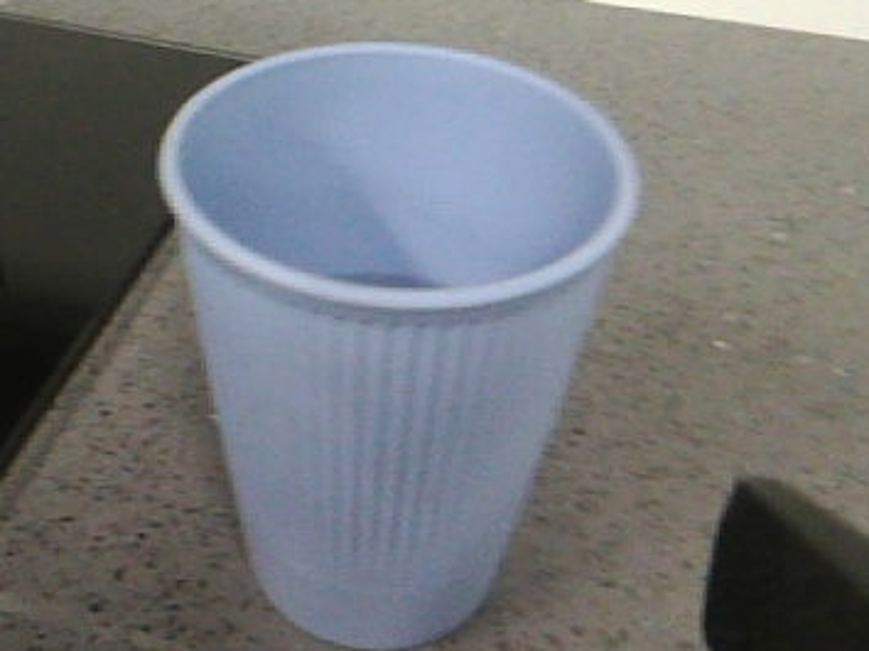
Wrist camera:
The pale blue ribbed cup width? A rough figure will do.
Just about 7 cm.
What depth would a depth sensor at the camera report for the pale blue ribbed cup? A rough figure will do.
26 cm, roughly.
